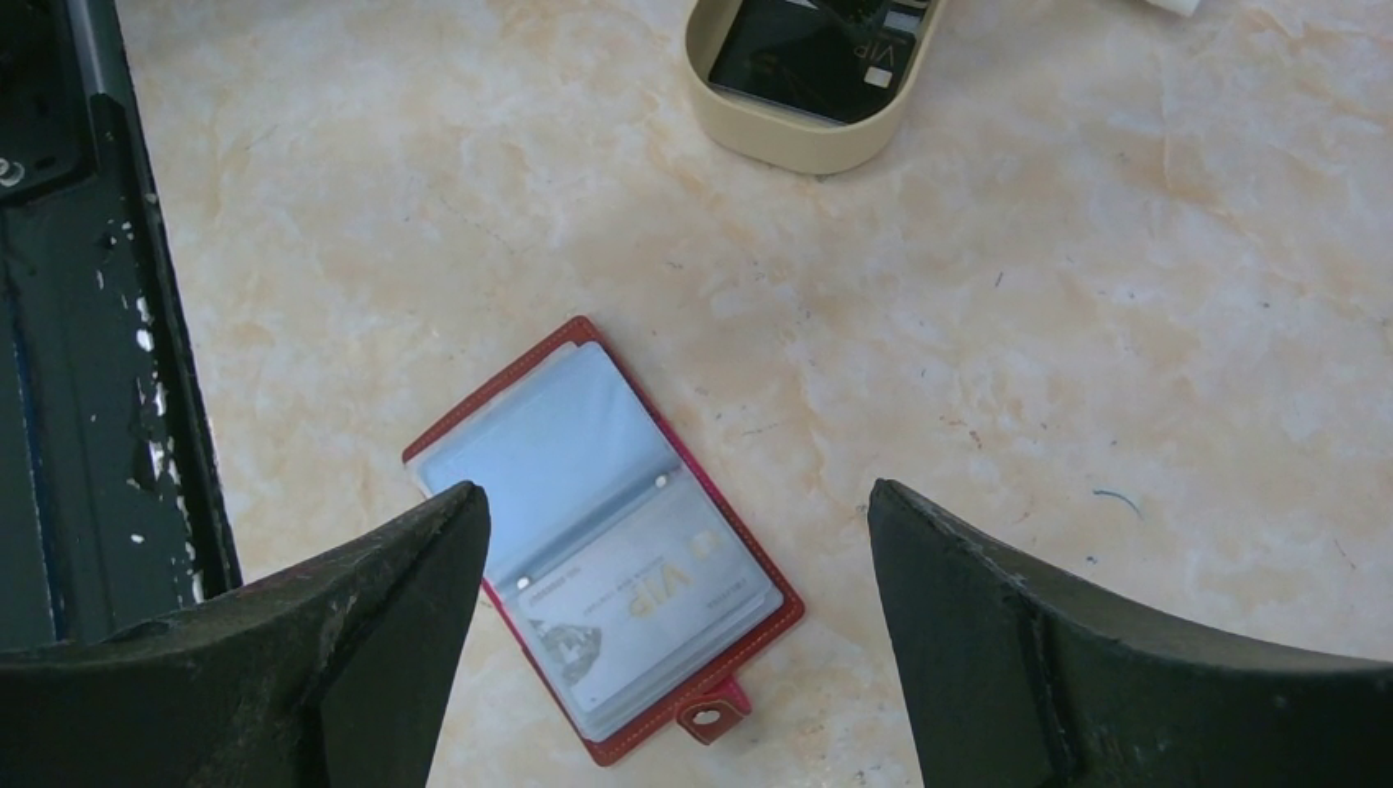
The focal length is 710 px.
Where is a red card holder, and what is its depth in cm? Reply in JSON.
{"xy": [600, 526], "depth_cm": 29.1}
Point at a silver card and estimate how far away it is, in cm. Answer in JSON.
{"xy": [657, 611], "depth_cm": 28.0}
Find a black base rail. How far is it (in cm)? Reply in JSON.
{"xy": [82, 329], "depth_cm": 34.1}
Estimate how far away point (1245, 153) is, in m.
0.314
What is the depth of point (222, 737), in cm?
6.5
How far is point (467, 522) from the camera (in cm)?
13.3
